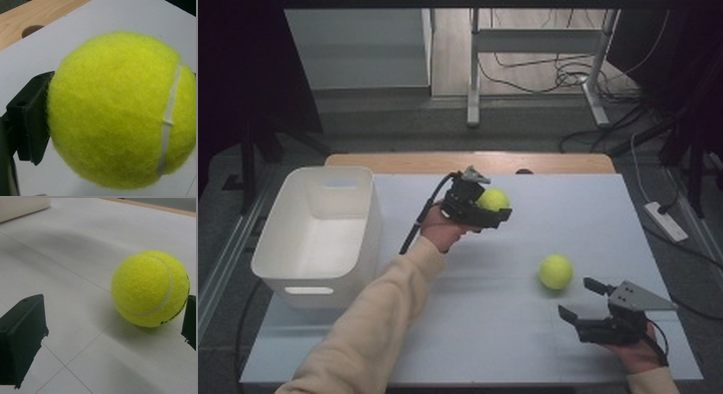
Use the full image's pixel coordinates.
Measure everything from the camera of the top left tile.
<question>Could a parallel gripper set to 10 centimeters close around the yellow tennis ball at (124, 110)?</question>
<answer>yes</answer>
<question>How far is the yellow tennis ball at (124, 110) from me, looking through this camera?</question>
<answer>4.8 centimeters</answer>
